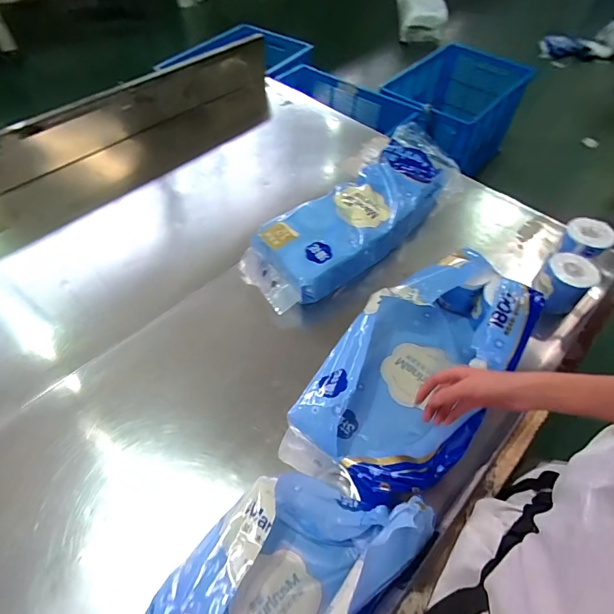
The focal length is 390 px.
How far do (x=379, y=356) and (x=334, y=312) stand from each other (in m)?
0.177

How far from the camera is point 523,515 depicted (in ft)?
1.495

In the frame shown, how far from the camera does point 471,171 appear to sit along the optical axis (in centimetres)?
217.3

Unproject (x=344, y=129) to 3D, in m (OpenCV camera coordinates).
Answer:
(0.131, -0.618, 1.352)

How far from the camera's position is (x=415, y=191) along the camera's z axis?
102.8 centimetres

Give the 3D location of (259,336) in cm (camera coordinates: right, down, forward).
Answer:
(-11.1, 7.0, 91.3)

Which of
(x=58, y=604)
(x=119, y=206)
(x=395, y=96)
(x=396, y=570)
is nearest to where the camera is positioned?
(x=396, y=570)

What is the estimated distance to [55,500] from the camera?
0.717 m

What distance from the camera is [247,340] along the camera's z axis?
2.955ft

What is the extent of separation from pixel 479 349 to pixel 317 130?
3.217ft

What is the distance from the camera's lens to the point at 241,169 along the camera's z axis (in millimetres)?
1234

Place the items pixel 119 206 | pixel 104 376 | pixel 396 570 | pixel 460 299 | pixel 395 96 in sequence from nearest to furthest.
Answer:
pixel 396 570 < pixel 104 376 < pixel 460 299 < pixel 119 206 < pixel 395 96

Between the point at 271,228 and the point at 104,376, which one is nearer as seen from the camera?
the point at 104,376

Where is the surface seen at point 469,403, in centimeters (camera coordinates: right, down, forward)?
(23.7, 14.1, 56.8)

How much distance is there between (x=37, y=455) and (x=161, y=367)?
275 millimetres

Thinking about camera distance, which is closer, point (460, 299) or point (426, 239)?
point (460, 299)

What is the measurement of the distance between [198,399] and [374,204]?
0.627m

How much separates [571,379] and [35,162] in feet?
4.695

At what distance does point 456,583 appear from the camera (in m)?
0.454

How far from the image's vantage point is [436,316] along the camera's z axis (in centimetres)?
91.7

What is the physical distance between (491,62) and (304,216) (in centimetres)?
201.3

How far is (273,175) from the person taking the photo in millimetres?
1249

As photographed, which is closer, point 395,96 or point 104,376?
point 104,376
